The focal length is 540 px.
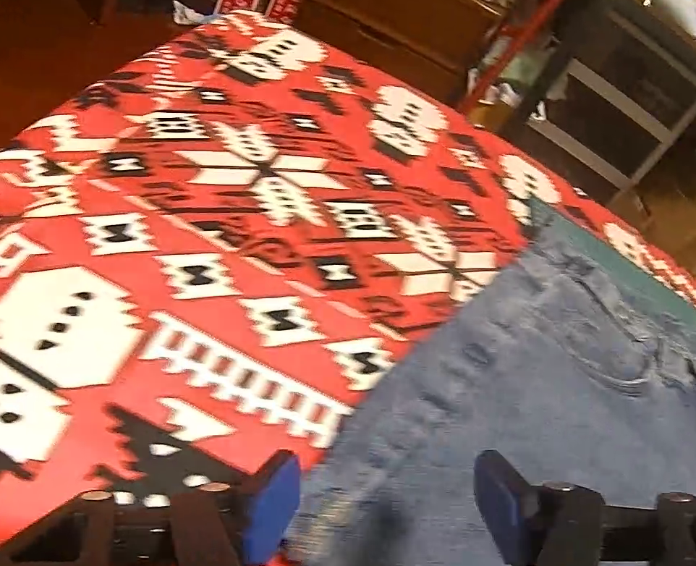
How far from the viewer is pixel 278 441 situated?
203 mm

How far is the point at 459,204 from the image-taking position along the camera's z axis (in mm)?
388

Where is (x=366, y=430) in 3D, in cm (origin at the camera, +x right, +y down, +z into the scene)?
(0.7, 6.0, 21.5)

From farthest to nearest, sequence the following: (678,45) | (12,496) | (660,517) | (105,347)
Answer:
(678,45) > (105,347) > (12,496) > (660,517)

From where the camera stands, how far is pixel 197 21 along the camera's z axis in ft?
4.935

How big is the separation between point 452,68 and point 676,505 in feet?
4.550

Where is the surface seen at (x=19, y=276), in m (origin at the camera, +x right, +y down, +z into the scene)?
(-0.140, -0.006, 0.199)

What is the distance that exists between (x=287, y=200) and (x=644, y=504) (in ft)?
0.869

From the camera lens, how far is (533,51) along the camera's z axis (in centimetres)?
122.0

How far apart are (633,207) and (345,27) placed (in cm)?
97.9

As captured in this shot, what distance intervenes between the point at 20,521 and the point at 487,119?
1.360 metres

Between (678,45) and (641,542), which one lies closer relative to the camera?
(641,542)

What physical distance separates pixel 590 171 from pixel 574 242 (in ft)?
4.386

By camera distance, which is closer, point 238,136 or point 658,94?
point 238,136

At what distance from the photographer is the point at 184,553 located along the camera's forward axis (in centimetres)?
7.4

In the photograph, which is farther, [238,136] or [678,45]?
[678,45]

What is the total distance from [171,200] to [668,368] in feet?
1.146

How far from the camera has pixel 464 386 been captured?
25.4 centimetres

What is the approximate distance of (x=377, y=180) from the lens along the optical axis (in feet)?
1.184

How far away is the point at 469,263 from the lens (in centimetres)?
34.1

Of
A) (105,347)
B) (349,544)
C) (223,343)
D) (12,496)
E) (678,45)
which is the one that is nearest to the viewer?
(12,496)

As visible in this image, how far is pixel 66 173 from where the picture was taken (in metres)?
0.249

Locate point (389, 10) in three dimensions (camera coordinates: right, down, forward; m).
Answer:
(0.095, -0.719, 1.285)
